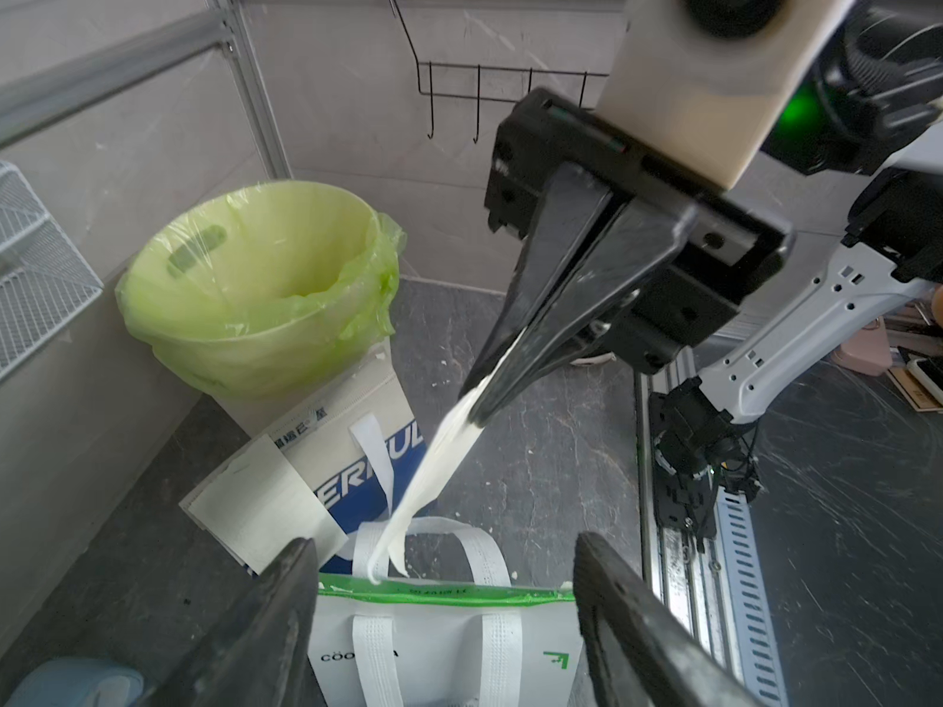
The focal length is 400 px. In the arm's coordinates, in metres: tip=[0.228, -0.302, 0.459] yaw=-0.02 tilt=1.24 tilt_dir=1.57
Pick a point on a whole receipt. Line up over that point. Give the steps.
Whole receipt: at (449, 452)
Where the gripper would land: (466, 681)
Offset right in the image ~ 0.001 m
Offset up in the image ~ 0.035 m
Image right, in the arm's axes = (cos(yaw), sin(yaw)) = (cos(-0.02), sin(-0.02)) = (1.000, -0.020)
Image up, in the arm's axes = (-sin(yaw), cos(yaw)) = (0.020, 1.000)
Move = offset right * image right + offset up * image up = 0.001 * (1.000, -0.020) + 0.035 * (0.020, 1.000) = (0.002, 0.035) m
New position = tip + move = (0.228, -0.302) + (0.002, 0.035) = (0.230, -0.267) m
Length of the move = sqrt(0.002**2 + 0.035**2) = 0.035 m
Lined up before moving (within 0.02 m)? 0.035 >= 0.02, so no
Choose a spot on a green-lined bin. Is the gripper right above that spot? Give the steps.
Green-lined bin: at (246, 343)
Where the gripper would land: (466, 681)
Offset right in the image ~ -0.181 m
Offset up in the image ~ 0.209 m
Image right, in the arm's axes = (cos(yaw), sin(yaw)) = (cos(-0.02), sin(-0.02)) = (1.000, -0.020)
Image up, in the arm's axes = (-sin(yaw), cos(yaw)) = (0.020, 1.000)
Move = offset right * image right + offset up * image up = -0.181 * (1.000, -0.020) + 0.209 * (0.020, 1.000) = (-0.177, 0.213) m
New position = tip + move = (0.228, -0.302) + (-0.177, 0.213) = (0.051, -0.089) m
Length of the move = sqrt((-0.177)**2 + 0.213**2) = 0.277 m
Lined up (within 0.02 m)? 0.277 >= 0.02, so no
